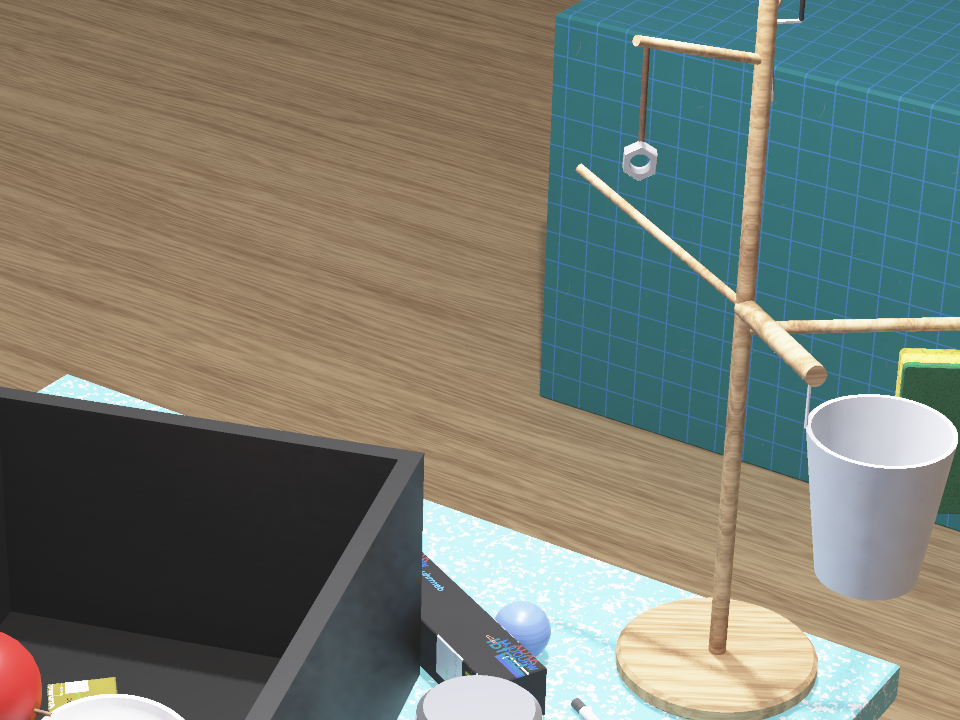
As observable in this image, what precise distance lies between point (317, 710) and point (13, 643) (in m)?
0.182

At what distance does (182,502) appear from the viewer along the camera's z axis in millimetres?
1810

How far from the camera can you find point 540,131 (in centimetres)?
429.0

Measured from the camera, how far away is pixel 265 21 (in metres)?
4.676

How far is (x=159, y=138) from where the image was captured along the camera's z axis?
422.7cm

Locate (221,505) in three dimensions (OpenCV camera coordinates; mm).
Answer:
(-169, 95, 1803)

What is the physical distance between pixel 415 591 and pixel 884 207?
147.8 cm

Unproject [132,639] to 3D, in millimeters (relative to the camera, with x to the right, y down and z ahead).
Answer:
(-234, 188, 1862)

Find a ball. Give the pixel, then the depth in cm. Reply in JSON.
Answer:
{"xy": [526, 625], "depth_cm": 183.4}

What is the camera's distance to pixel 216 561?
1824 mm

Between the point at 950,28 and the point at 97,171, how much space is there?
1.409 metres

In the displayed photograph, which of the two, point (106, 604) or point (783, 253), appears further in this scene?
point (783, 253)

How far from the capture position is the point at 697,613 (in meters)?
1.888

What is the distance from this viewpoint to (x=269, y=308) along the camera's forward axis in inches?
146.87

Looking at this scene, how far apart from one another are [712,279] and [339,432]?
1.737 m

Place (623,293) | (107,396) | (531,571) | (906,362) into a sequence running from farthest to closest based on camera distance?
(623,293) → (107,396) → (531,571) → (906,362)

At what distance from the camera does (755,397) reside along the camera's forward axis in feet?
10.972

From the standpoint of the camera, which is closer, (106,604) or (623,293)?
(106,604)
